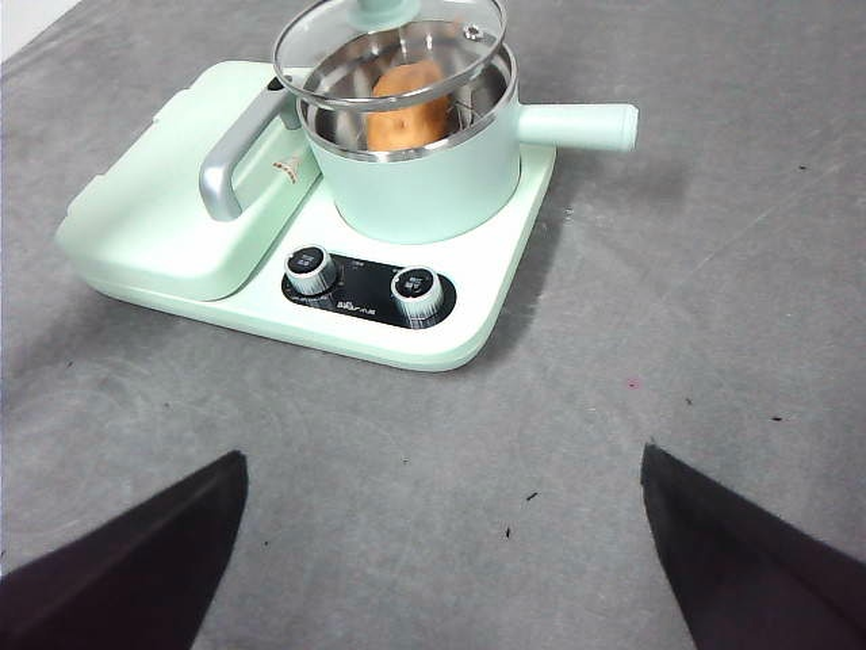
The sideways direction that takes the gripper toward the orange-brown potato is left.
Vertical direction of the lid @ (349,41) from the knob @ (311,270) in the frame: up
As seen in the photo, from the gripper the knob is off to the left.
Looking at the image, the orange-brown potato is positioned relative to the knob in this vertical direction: up.
